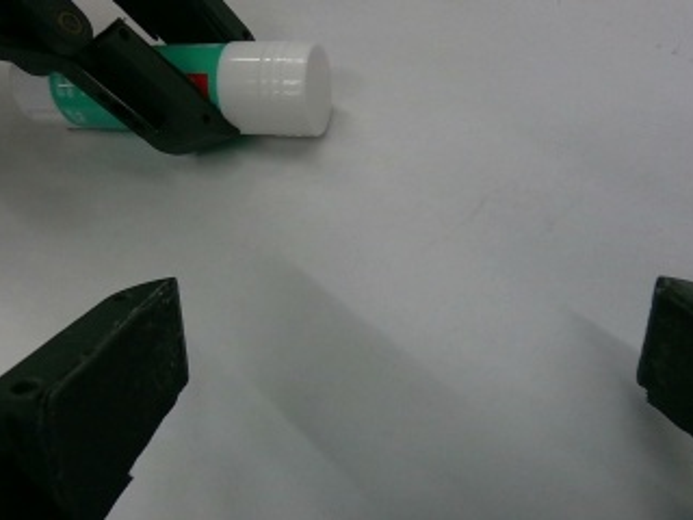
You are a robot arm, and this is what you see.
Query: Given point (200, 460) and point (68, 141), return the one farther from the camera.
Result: point (68, 141)
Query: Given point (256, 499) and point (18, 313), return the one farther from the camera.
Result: point (18, 313)
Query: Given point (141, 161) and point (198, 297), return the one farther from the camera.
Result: point (141, 161)
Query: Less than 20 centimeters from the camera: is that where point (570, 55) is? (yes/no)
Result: Yes
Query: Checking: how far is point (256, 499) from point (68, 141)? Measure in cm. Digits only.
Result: 13.4
